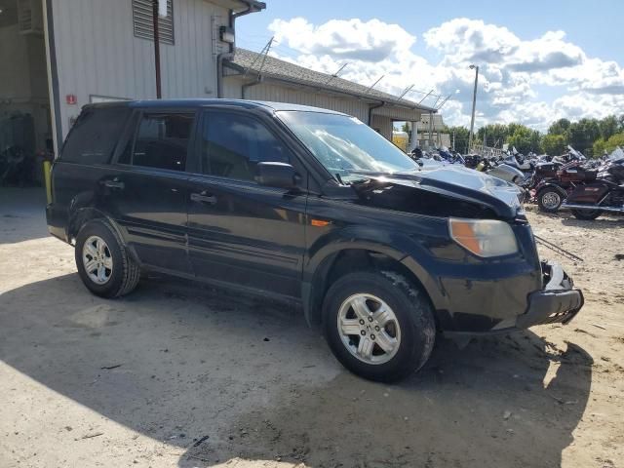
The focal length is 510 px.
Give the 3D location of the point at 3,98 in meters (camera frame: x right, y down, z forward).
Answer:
(-9.69, -4.24, 16.03)

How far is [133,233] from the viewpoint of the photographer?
462 centimetres

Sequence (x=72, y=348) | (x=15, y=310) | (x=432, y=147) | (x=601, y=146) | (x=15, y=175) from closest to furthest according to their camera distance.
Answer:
(x=72, y=348), (x=15, y=310), (x=15, y=175), (x=432, y=147), (x=601, y=146)

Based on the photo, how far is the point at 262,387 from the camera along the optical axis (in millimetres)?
3363

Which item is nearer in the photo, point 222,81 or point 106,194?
point 106,194

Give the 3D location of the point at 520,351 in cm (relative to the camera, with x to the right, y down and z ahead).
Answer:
(161, 91, 394)

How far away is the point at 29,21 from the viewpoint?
537 inches

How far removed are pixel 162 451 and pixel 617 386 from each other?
2.94m

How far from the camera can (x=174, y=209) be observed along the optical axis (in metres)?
4.29

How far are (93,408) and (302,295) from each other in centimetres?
152

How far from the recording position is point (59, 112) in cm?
942

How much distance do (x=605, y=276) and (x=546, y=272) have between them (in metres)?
2.94

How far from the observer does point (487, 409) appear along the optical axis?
314 cm

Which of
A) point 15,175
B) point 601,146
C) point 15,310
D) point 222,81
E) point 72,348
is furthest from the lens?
point 601,146

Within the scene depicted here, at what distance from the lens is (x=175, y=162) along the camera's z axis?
172 inches

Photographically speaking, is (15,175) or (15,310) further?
(15,175)

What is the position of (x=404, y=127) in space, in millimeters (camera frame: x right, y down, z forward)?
(7974, -9239, 44188)

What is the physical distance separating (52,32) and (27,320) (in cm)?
678

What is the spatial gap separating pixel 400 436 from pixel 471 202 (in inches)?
56.8

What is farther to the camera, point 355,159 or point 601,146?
point 601,146

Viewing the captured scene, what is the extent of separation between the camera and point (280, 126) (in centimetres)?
380

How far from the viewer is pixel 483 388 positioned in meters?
3.39

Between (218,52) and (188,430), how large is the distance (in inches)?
455
